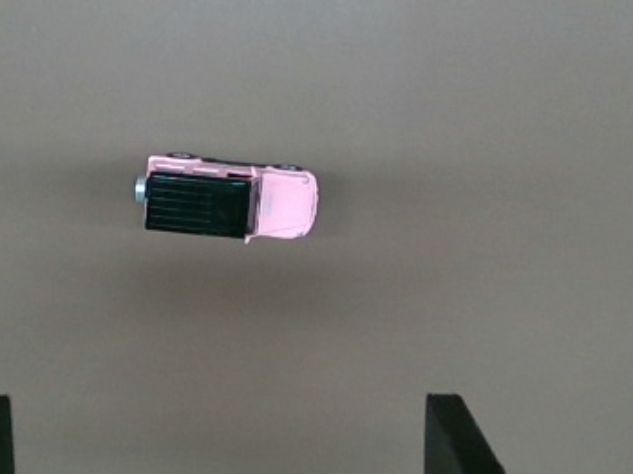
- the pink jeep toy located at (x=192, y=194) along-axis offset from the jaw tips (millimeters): 322
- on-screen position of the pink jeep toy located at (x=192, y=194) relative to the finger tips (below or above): above
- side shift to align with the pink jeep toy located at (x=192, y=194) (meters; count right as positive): -0.040
